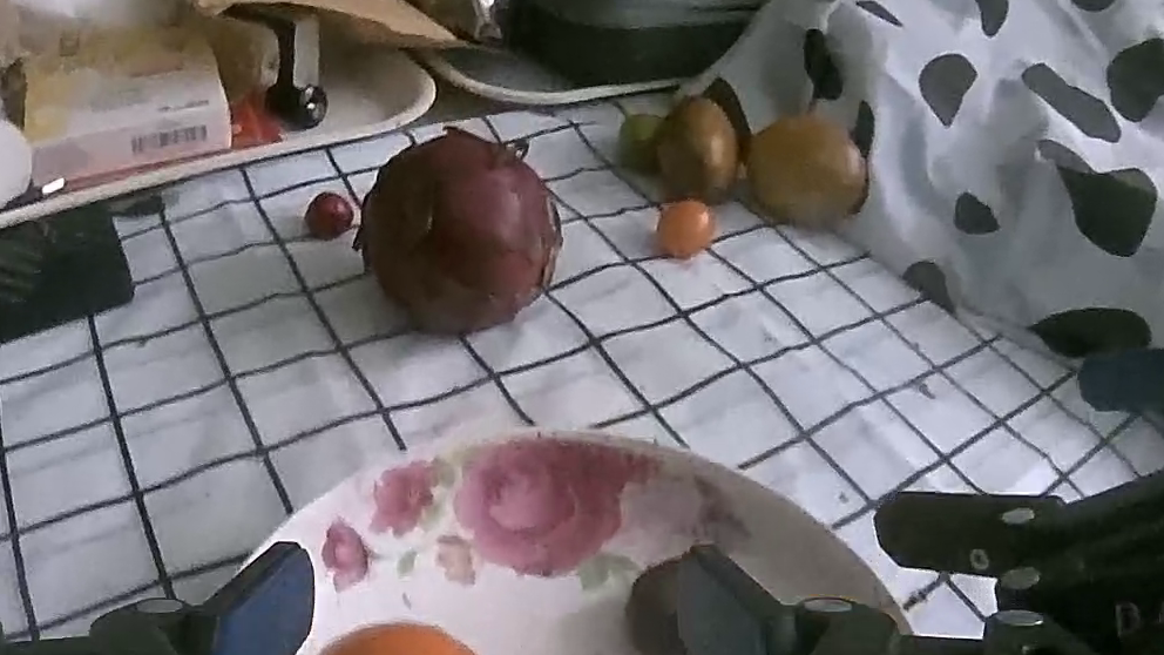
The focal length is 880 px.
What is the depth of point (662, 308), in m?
0.378
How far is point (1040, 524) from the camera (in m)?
0.143
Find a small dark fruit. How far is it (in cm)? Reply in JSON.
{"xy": [651, 614], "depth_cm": 25.4}
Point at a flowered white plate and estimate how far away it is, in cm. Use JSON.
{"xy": [563, 520], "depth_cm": 27.3}
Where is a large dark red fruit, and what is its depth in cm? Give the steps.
Pixel: (464, 238)
Endpoints: (405, 149), (515, 316)
Span in the image = sqrt((515 - 405)**2 + (316 - 149)**2) = 200 px
Actual span ~ 7.6 cm
Depth = focal length * actual span / span in the image = 880 * 7.6 / 200 = 33.4 cm
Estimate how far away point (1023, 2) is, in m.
0.461
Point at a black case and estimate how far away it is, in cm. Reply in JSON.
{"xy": [645, 4], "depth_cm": 47.8}
